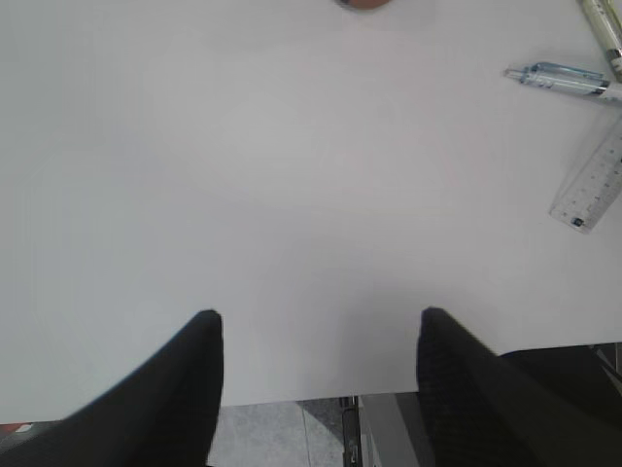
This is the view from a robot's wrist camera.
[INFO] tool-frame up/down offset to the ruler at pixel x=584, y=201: down: 4 centimeters
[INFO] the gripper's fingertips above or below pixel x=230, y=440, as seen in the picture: above
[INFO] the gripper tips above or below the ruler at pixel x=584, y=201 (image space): below
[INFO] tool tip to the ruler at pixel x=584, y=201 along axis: 22 centimeters
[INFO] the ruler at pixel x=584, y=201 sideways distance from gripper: right: 18 centimeters
